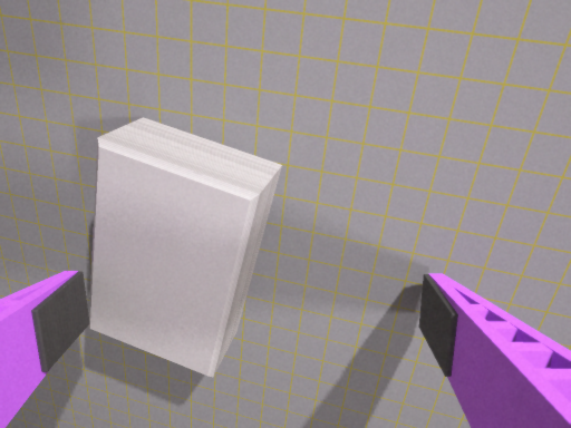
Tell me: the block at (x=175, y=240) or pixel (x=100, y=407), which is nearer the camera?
the block at (x=175, y=240)

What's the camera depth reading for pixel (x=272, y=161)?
approximately 10.6 centimeters

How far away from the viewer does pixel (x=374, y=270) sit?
approximately 11.2 centimeters

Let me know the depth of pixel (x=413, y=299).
approximately 11.3 centimeters

